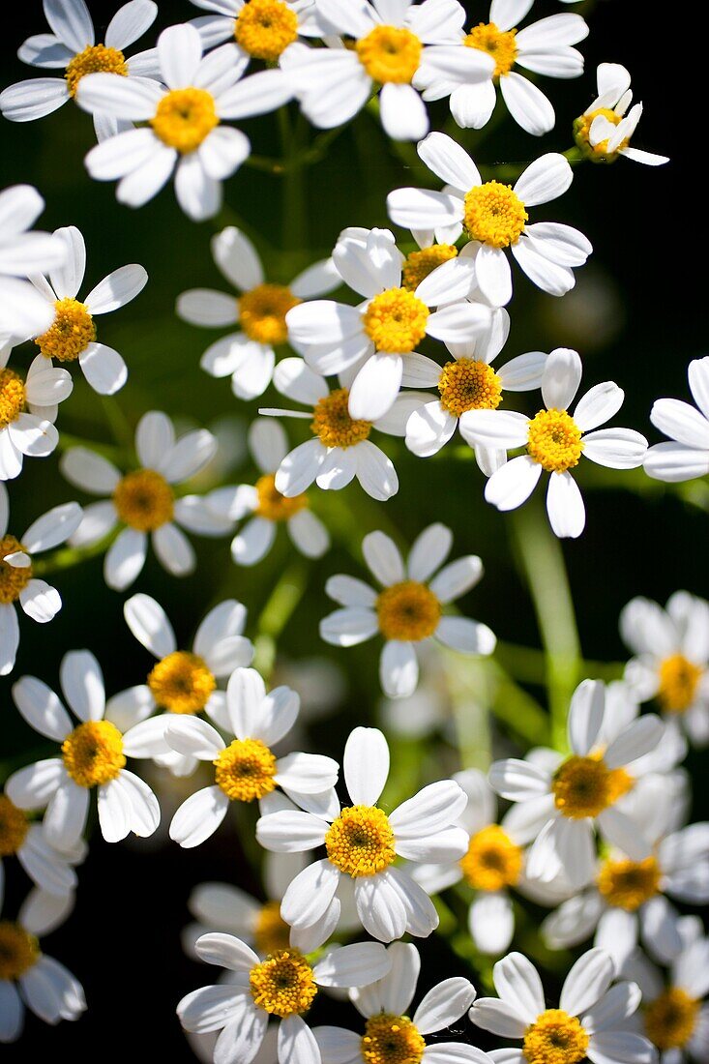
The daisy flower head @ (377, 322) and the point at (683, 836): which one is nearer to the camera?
The daisy flower head @ (377, 322)
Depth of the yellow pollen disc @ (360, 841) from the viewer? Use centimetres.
15.5 cm
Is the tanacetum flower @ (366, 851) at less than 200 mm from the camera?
Yes
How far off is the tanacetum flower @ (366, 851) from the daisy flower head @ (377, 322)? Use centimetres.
5.3 cm
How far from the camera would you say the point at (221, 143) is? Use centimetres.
14.5 cm
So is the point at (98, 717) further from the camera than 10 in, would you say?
No
